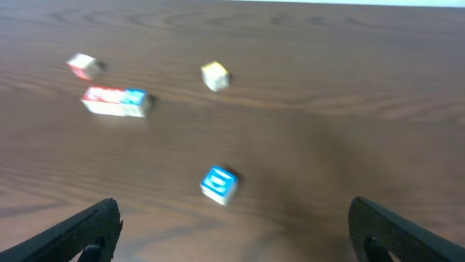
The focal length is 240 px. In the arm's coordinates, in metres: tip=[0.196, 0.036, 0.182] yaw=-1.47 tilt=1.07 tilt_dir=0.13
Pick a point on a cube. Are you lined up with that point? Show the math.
Cube: at (215, 75)
Going straight down, the gripper lands: below the image
Gap right in the image ≈ -0.035 m
Gap up in the image ≈ 0.268 m
Image right, in the arm's axes = (cos(yaw), sin(yaw)) = (cos(-1.47), sin(-1.47)) = (0.101, -0.995)
Image up, in the arm's axes = (-sin(yaw), cos(yaw)) = (0.995, 0.101)
Move = gap right × image right + gap up × image up = -0.035 × (0.101, -0.995) + 0.268 × (0.995, 0.101) = (0.263, 0.062) m
Goal = tip + move = (0.196, 0.036) + (0.263, 0.062) = (0.459, 0.098) m
Distance to move = √(0.263² + 0.062²) = 0.270 m
Lined up (within 0.02 m)? 0.270 ≥ 0.02, so no
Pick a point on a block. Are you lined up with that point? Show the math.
Block: at (84, 65)
Going straight down, the gripper lands: below the image
Gap right in the image ≈ -0.263 m
Gap up in the image ≈ 0.301 m
Image right, in the arm's axes = (cos(yaw), sin(yaw)) = (cos(-1.47), sin(-1.47)) = (0.101, -0.995)
Image up, in the arm's axes = (-sin(yaw), cos(yaw)) = (0.995, 0.101)
Move = gap right × image right + gap up × image up = -0.263 × (0.101, -0.995) + 0.301 × (0.995, 0.101) = (0.273, 0.292) m
Goal = tip + move = (0.196, 0.036) + (0.273, 0.292) = (0.469, 0.328) m
Distance to move = √(0.273² + 0.292²) = 0.400 m
Lined up (within 0.02 m)? 0.400 ≥ 0.02, so no
